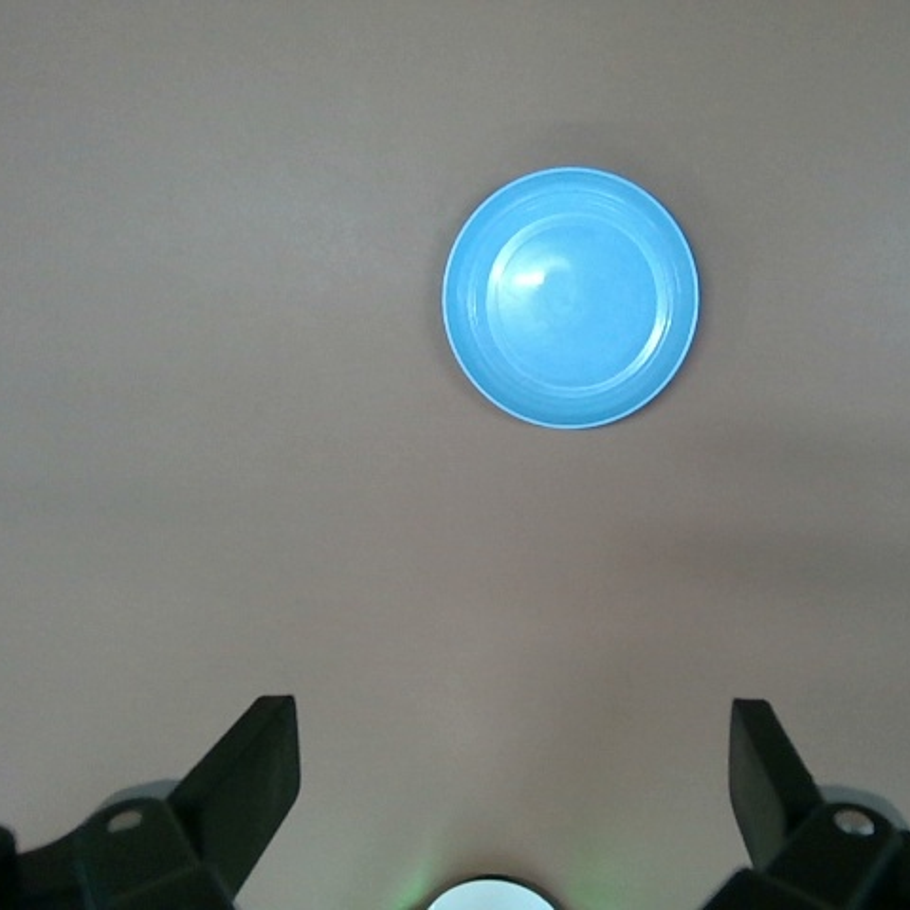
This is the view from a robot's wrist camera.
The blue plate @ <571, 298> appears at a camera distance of 588 mm.
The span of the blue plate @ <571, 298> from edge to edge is 202 mm.
